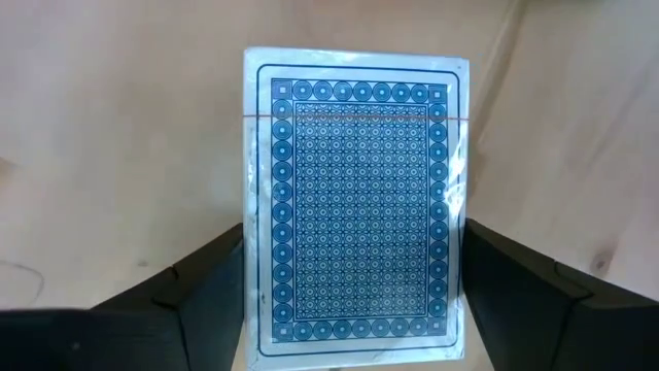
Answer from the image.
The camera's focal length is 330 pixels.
1. Q: distance between point (170, 274) and point (558, 321)?
[a] 19.5 cm
[b] 12.3 cm
[c] 4.9 cm
[d] 7.7 cm
[d] 7.7 cm
2. is point (276, 117) more distant from the lens than point (558, 321)
[a] No
[b] Yes
[b] Yes
3. Looking at this photo, what's the depth of point (170, 274)?
[a] 14.7 cm
[b] 7.0 cm
[b] 7.0 cm
4. Checking: how far is point (47, 136) from my camera right now?
[a] 56.6 cm
[b] 12.0 cm
[c] 26.0 cm
[d] 122.8 cm
[b] 12.0 cm
5. which of point (302, 130) and point (591, 202) does the camera see from farther away
[a] point (302, 130)
[b] point (591, 202)
[b] point (591, 202)
